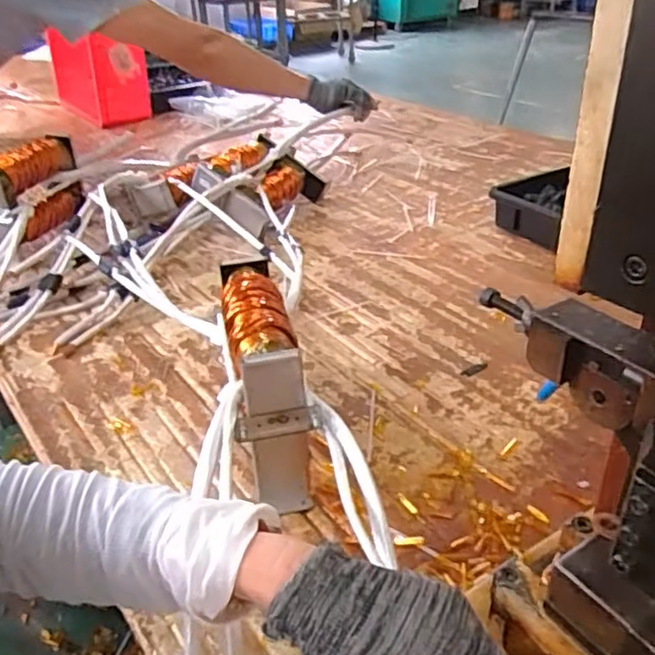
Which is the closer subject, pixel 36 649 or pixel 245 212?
pixel 245 212

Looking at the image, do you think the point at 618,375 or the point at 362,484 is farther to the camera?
the point at 362,484

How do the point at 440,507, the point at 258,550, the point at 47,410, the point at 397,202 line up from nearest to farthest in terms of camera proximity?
the point at 258,550 < the point at 440,507 < the point at 47,410 < the point at 397,202

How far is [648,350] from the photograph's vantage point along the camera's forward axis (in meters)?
0.326

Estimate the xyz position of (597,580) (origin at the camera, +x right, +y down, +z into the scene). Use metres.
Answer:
(0.149, 0.139, 0.356)

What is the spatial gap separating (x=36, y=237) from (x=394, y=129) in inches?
35.47

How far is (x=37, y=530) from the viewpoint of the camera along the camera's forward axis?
363 millimetres

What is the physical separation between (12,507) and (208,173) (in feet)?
2.461

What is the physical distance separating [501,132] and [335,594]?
135.5 cm

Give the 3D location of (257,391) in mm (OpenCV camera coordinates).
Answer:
(-56, 51, 515)

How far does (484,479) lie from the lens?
590mm

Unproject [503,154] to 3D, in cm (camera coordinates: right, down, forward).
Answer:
(36.9, -36.2, 137.1)

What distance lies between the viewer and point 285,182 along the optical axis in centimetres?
109.1

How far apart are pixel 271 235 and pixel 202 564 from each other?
0.738 metres

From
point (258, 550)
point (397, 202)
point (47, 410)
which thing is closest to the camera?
point (258, 550)

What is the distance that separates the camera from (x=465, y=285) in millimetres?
902

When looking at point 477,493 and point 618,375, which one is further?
point 477,493

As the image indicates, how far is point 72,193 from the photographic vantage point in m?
1.053

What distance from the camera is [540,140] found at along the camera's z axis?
1.427 m

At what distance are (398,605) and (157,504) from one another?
5.83 inches

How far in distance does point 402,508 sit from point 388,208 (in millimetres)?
695

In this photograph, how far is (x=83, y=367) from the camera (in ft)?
2.513

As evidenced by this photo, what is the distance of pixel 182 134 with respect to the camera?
1587mm
